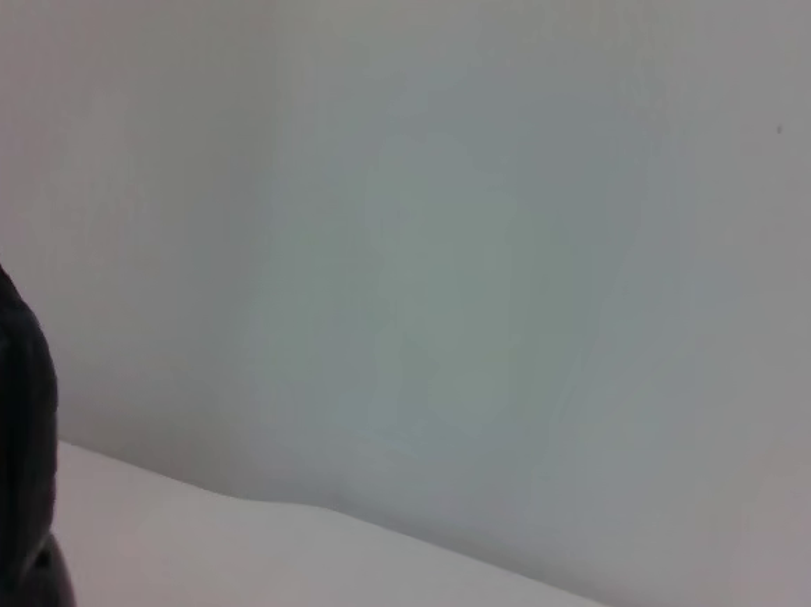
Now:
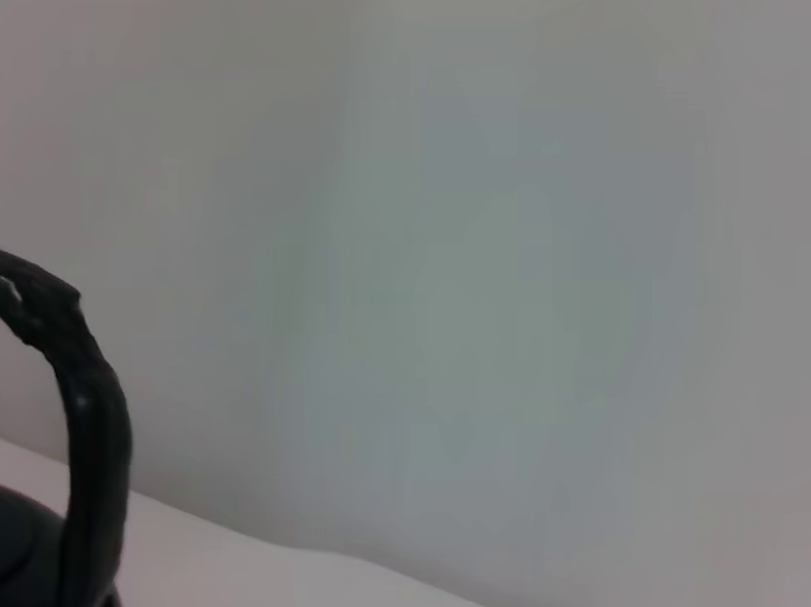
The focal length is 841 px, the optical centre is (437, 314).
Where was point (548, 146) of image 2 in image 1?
[502, 78]
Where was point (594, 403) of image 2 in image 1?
[555, 342]
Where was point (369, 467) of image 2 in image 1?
[330, 415]
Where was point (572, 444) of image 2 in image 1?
[533, 385]
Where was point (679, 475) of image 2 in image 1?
[641, 411]
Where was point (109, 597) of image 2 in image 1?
[44, 551]
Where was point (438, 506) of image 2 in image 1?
[400, 452]
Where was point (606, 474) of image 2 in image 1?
[569, 413]
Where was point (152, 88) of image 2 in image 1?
[84, 26]
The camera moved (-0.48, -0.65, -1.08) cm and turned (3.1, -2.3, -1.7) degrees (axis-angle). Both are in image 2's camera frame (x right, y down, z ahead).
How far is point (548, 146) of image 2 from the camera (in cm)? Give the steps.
Same point in image 1: (502, 78)
Lens distortion: small
Corrected for the turn = (502, 78) rotated by (-3.1, 2.3, 1.7) degrees = (541, 128)
Parallax in y = 128 - 146 = -18 px
Pixels from centre = 128 - 314 = -186 px
Depth = (focal length * move down - pixels from centre * move ahead) / parallax = (841 * (-0.65) - (-186) * (-1.08)) / (-18) = (-546.65 - 200.88) / (-18) = -747.53 / (-18) = 41.5 cm
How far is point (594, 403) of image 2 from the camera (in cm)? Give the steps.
Same point in image 1: (555, 342)
Lens distortion: small
Corrected for the turn = (555, 342) rotated by (-3.1, 2.3, 1.7) degrees = (589, 392)
Parallax in y = 392 - 403 = -11 px
Pixels from centre = 392 - 314 = 78 px
Depth = (focal length * move down - pixels from centre * move ahead) / parallax = (841 * (-0.65) - 78 * (-1.08)) / (-11) = (-546.65 - (-84.24)) / (-11) = -462.41 / (-11) = 42.0 cm
